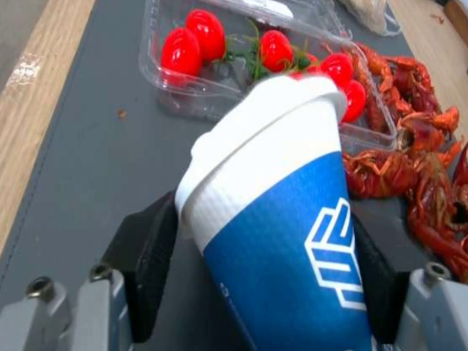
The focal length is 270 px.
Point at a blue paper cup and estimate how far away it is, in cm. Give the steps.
Position in the image: (262, 204)
Edges: (199, 249), (351, 226)
Size in pixels = √((351 - 199)² + (249 - 226)²) = 154 px
True size ≈ 5.9 cm
Depth = focal length · true size / size in pixels = 270 · 5.9 / 154 = 10.3 cm
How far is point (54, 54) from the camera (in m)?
0.193
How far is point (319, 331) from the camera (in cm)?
9.1
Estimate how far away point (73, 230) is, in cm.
14.2
